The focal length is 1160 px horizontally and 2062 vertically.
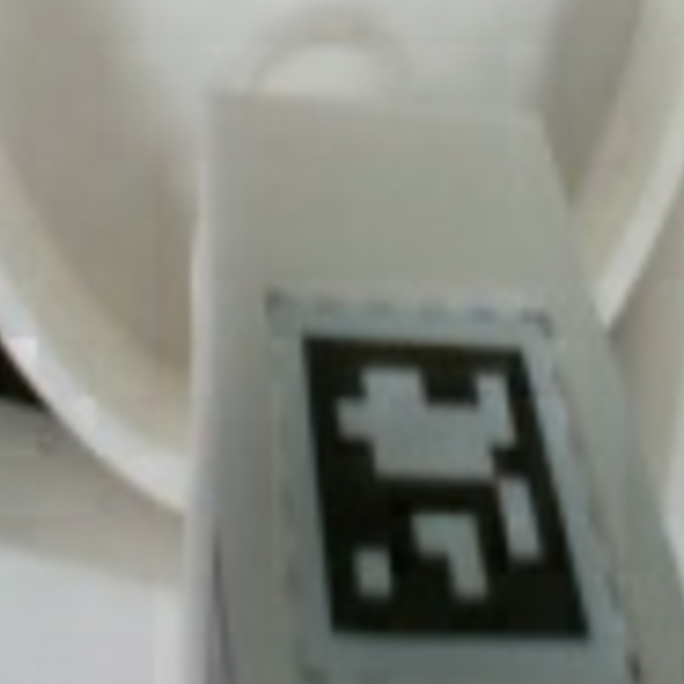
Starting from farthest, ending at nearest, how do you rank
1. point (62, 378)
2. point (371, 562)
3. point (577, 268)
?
point (62, 378) > point (577, 268) > point (371, 562)

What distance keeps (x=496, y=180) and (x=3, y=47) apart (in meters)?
0.067

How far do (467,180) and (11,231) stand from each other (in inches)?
2.36

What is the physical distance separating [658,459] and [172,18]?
0.069m

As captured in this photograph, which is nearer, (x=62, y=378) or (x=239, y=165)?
(x=239, y=165)

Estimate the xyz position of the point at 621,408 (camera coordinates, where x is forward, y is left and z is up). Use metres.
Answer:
(0.100, -0.024, -0.003)

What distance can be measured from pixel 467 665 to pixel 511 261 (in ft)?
0.102

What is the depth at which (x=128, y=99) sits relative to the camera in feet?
0.496

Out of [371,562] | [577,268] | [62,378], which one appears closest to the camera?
[371,562]

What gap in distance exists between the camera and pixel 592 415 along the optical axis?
0.099m

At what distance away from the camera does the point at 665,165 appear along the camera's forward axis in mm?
136

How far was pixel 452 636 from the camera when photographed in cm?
8.4

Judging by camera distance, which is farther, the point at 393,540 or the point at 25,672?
the point at 25,672

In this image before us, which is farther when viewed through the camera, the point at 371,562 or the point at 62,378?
the point at 62,378

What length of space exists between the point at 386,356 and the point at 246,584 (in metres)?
0.020

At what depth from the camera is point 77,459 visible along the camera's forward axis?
151 millimetres

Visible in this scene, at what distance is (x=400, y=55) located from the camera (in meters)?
0.152

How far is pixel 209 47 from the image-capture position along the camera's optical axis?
5.94 inches

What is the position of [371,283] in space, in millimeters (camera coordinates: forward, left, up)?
(104, -3, 3)

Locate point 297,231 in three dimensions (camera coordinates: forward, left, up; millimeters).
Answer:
(106, 4, 6)

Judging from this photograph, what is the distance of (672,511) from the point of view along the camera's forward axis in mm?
141

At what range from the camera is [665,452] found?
14.2cm
